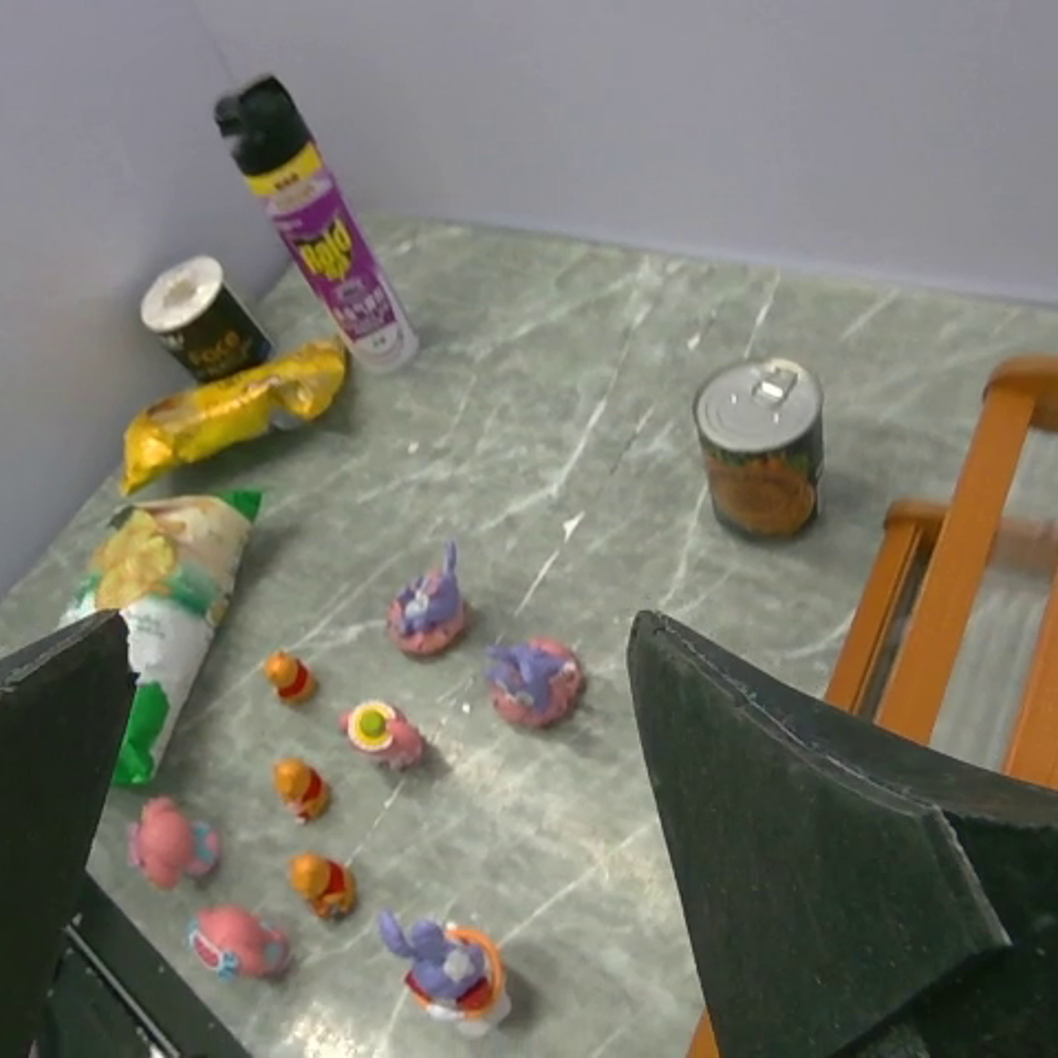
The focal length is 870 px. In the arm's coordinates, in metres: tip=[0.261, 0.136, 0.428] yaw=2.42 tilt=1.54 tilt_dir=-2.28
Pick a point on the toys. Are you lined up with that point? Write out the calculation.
Toys: pixel (382, 732)
Going straight down, the gripper lands at: (708, 1010)
Gap right in the image ≈ -0.168 m
Gap up in the image ≈ 0.162 m
Image right, in the arm's axes = (cos(yaw), sin(yaw)) = (cos(2.42), sin(2.42)) = (-0.751, 0.661)
Image up, in the arm's axes = (-sin(yaw), cos(yaw)) = (-0.661, -0.751)
Move = gap right · image right + gap up · image up = -0.168 · (-0.751, 0.661) + 0.162 · (-0.661, -0.751) = (0.019, -0.233) m
New position = tip + move = (0.261, 0.136) + (0.019, -0.233) = (0.280, -0.097) m
Length of the move = √(0.019² + (-0.233)²) = 0.234 m
Lined up (within 0.02 m)? 0.234 ≥ 0.02, so no
